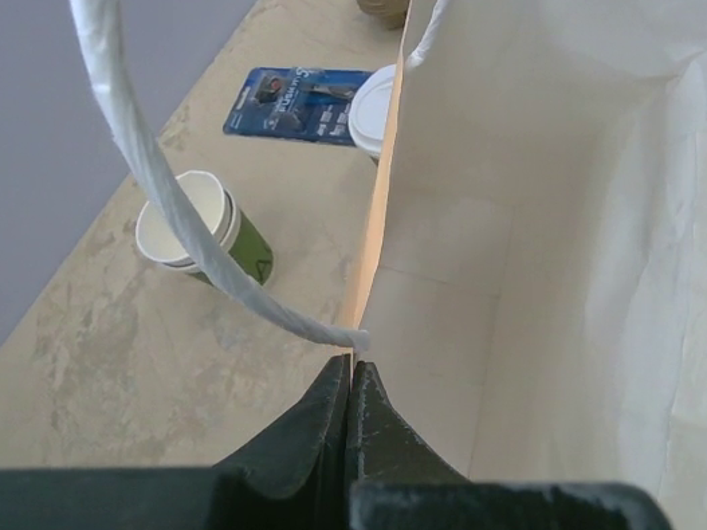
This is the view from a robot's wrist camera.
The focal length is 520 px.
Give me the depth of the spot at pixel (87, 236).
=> Around 67.8 centimeters.
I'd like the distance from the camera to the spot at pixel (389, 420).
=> Around 9.6 centimeters.
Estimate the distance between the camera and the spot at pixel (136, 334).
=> Around 58.8 centimeters.
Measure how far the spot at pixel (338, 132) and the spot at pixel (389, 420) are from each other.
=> Around 54.0 centimeters.
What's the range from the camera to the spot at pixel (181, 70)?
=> Around 70.9 centimeters.
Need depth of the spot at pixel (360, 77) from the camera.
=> Around 62.5 centimeters.
